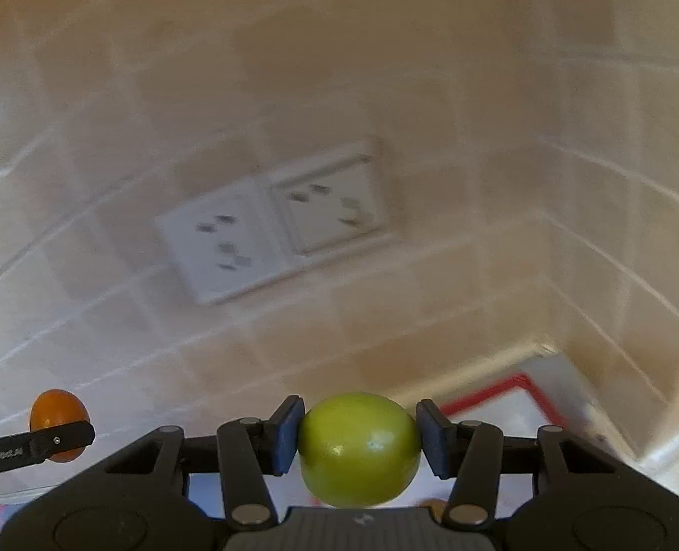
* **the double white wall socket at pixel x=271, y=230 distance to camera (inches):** 11
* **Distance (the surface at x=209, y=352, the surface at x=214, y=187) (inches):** 6
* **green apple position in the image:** x=358, y=449
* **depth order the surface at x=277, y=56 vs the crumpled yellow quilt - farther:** Can't see any crumpled yellow quilt.
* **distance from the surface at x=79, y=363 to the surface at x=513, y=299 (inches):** 17
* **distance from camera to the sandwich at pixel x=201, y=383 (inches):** No sandwich in this image.
